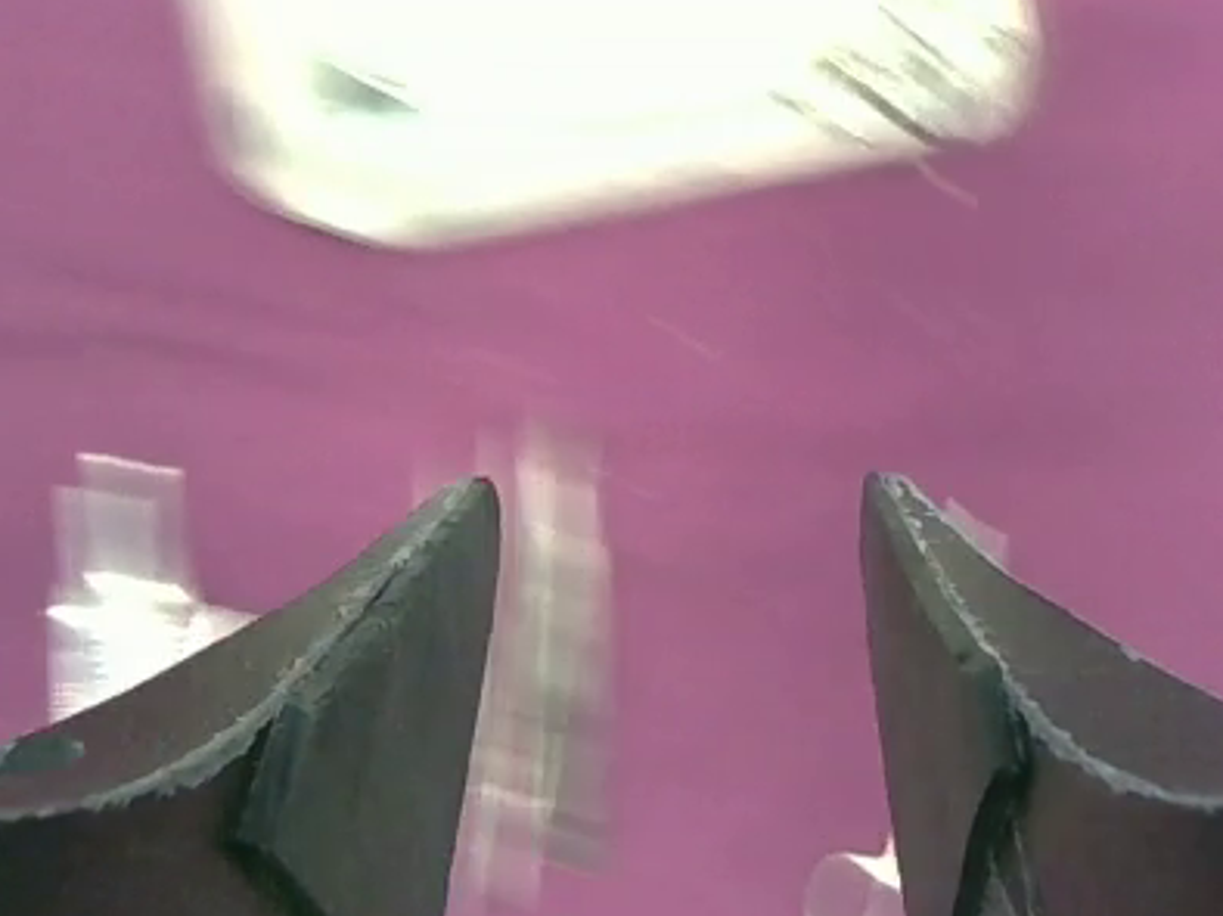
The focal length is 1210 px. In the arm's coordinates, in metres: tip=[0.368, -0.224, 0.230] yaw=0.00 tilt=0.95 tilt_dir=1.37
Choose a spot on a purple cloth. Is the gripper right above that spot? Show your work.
Purple cloth: at (1125, 340)
Where the gripper would land: (515, 440)
Offset right in the image: about 0.206 m
Offset up in the image: about 0.032 m
Image right, in the arm's axes = (cos(yaw), sin(yaw)) = (cos(0.00), sin(0.00)) = (1.000, 0.000)
Image up, in the arm's axes = (-sin(yaw), cos(yaw)) = (0.000, 1.000)
Move = offset right * image right + offset up * image up = 0.206 * (1.000, 0.000) + 0.032 * (0.000, 1.000) = (0.206, 0.032) m
Target = tip + move = (0.368, -0.224) + (0.206, 0.032) = (0.574, -0.192) m
Distance to move = sqrt(0.206^2 + 0.032^2) = 0.208 m
Lined up (within 0.02 m)? 0.208 >= 0.02, so no
